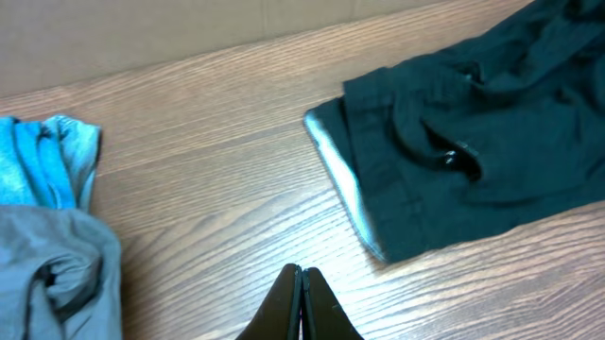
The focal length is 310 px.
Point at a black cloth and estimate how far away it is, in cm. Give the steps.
Pixel: (465, 128)
Endpoints: (455, 45), (531, 220)
Apparent size = √((531 − 455)² + (220 − 45)²) = 191 px
Real size ≈ 23.9 cm
Depth = focal length × real size ÷ apparent size = 310 × 23.9 ÷ 191 = 38.8 cm
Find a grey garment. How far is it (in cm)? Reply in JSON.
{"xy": [60, 246], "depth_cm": 21.7}
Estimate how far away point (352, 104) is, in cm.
38.7
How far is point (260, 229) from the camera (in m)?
0.347
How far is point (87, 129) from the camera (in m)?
0.378
